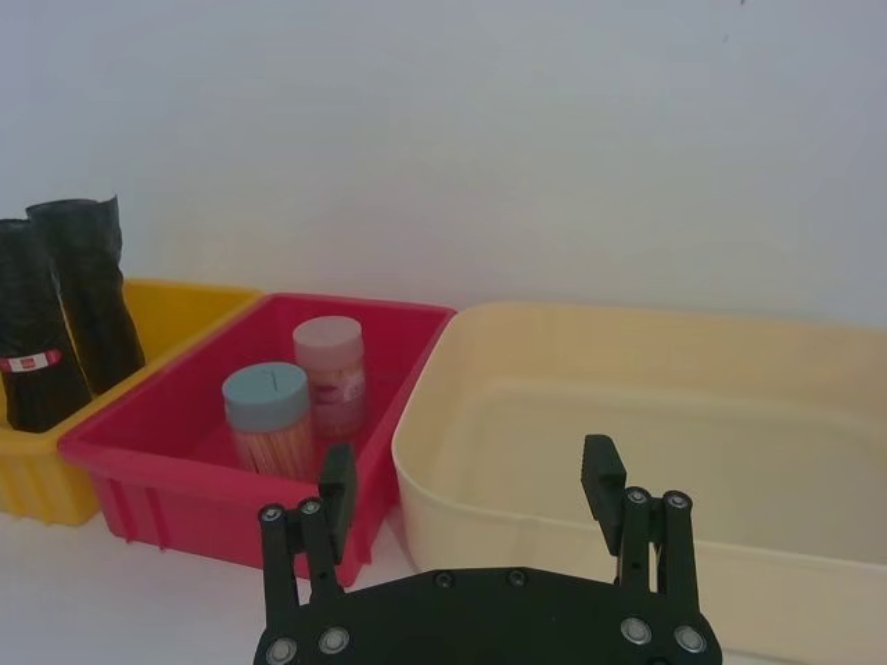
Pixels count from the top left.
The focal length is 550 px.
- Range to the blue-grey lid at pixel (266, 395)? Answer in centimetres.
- roughly 31.8 cm
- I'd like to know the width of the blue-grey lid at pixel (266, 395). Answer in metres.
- roughly 0.047 m
